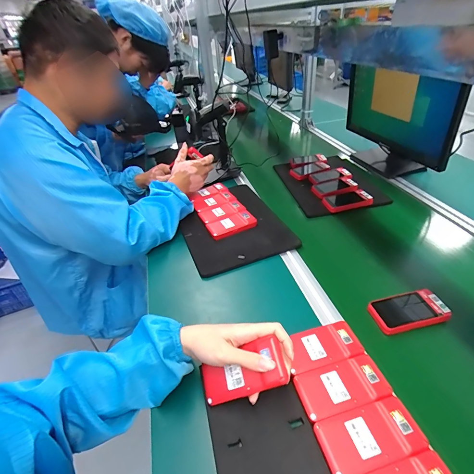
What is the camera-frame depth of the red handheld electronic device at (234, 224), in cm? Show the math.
Edge pixels: (209, 233), (254, 217)
Physical span parallel to the image plane ~ 12.2 cm
Span in the image = sqrt((254 - 209)**2 + (233 - 217)**2) = 48 px
Focal length ~ 290 px
Depth = focal length * physical span / span in the image = 290 * 12.2 / 48 = 73.7 cm
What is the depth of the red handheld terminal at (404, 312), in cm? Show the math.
Edge pixels: (374, 320), (444, 303)
Physical span parallel to the image plane ~ 12.6 cm
Span in the image = sqrt((444 - 374)**2 + (320 - 303)**2) = 72 px
Depth = focal length * physical span / span in the image = 290 * 12.6 / 72 = 50.8 cm
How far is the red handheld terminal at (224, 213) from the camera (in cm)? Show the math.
Edge pixels: (200, 218), (243, 205)
Physical span parallel to the image plane ~ 12.1 cm
Span in the image = sqrt((243 - 200)**2 + (218 - 205)**2) = 45 px
Depth = focal length * physical span / span in the image = 290 * 12.1 / 45 = 78.0 cm
